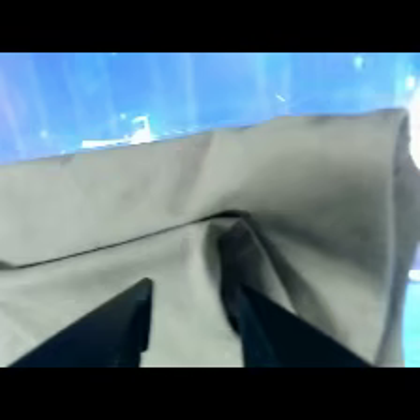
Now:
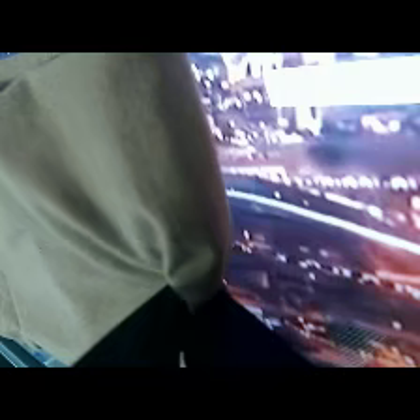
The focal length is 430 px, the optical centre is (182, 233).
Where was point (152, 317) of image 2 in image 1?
on the gripper
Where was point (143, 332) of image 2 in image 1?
on the gripper
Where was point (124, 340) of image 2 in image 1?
on the gripper
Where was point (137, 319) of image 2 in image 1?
on the gripper
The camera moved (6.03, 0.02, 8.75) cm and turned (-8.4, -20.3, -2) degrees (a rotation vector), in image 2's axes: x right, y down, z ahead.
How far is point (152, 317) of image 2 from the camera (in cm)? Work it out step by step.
Match in image 1: it moves with the camera, so can't triangulate
Estimated depth ≈ 12.6 cm
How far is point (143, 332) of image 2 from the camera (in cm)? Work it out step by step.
Match in image 1: it moves with the camera, so can't triangulate
Estimated depth ≈ 11.6 cm
